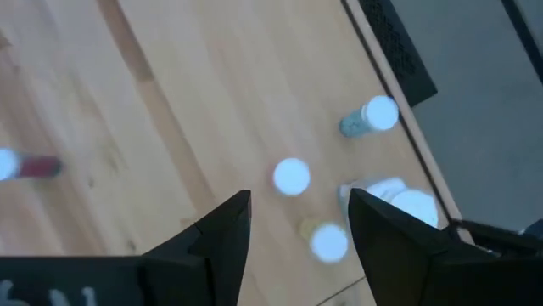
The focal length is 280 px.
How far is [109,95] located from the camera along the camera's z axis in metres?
0.282

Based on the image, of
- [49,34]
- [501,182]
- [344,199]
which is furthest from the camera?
[501,182]

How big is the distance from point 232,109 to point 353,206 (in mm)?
181

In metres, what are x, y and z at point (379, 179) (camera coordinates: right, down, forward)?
(0.103, 0.025, 0.269)

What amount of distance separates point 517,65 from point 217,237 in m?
1.779

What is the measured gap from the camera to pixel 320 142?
0.264 m

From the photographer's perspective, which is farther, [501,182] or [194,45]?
[501,182]

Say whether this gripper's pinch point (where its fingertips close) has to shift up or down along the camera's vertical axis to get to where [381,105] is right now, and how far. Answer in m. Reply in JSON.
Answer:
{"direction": "up", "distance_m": 0.055}

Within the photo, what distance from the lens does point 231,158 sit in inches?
9.91

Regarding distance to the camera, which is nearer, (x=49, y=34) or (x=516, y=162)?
(x=49, y=34)

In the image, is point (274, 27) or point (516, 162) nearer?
point (274, 27)

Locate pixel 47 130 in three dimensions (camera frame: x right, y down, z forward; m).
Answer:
(-0.228, -0.024, 0.272)

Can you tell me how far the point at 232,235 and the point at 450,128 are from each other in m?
1.420

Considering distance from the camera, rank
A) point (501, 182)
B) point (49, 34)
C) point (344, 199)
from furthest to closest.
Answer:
point (501, 182)
point (49, 34)
point (344, 199)

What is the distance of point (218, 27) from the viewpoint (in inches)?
10.15

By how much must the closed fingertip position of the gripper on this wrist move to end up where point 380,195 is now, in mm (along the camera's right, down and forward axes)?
(68, 12, 94)

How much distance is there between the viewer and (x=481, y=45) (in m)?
1.290

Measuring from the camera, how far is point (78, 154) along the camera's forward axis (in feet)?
0.901

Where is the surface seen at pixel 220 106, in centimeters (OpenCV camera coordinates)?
(-5.1, -4.4, 25.3)

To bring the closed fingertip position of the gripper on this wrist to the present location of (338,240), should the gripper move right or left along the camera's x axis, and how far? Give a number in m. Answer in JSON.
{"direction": "right", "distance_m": 0.035}

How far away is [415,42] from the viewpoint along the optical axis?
1.229 m

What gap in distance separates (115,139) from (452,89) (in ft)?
4.612

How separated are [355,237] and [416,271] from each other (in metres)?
0.035

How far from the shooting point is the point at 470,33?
1.285 m

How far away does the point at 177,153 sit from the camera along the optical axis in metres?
0.289

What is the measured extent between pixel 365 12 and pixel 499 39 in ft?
3.739

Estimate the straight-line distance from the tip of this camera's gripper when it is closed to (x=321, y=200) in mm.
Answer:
157
